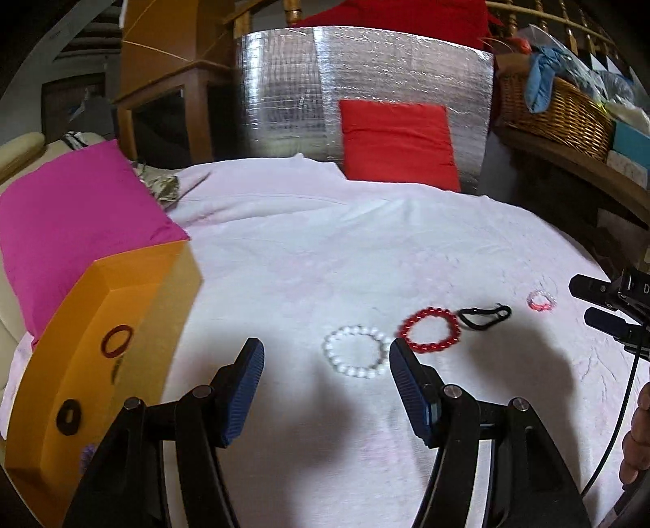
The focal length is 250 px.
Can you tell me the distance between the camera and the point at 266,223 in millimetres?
453

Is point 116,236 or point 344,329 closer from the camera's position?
point 344,329

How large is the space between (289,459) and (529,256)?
1.580 ft

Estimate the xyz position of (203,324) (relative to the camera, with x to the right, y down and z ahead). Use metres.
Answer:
(-0.134, 0.050, 0.250)

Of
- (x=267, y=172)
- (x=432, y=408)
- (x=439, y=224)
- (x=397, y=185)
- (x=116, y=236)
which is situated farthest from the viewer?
(x=397, y=185)

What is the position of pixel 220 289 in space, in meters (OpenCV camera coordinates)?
(-0.132, 0.013, 0.296)

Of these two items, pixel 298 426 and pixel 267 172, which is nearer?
pixel 298 426

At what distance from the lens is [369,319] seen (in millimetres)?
256

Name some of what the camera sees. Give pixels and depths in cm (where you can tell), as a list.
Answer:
- dark red ring (117, 339)
- black ring (68, 410)
- orange cardboard box (121, 293): 29.2 cm
- red bead bracelet (431, 330)
- white bead bracelet (358, 351)
- white embossed cloth (325, 252): 35.6 cm

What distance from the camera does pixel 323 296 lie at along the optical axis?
0.931 feet

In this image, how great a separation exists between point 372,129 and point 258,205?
0.508 m

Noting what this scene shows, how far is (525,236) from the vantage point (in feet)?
1.344

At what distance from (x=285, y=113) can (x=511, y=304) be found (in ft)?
3.101

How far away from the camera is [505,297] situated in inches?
10.35

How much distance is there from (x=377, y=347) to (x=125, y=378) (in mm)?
223

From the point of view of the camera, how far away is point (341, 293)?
0.942 ft

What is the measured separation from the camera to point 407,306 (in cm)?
26.7

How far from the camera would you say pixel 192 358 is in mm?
214
